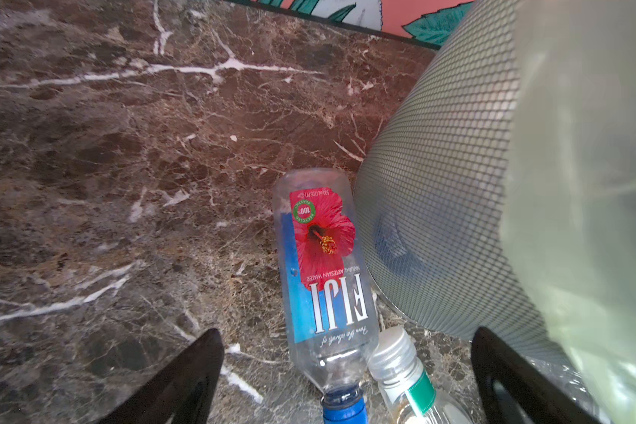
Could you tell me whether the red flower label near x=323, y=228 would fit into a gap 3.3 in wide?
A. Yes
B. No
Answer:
A
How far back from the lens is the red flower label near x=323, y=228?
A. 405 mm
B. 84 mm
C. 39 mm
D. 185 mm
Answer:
D
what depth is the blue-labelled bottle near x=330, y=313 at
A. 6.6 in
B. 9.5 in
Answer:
A
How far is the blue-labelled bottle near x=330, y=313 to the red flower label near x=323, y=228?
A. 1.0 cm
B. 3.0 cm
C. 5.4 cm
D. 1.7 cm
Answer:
C
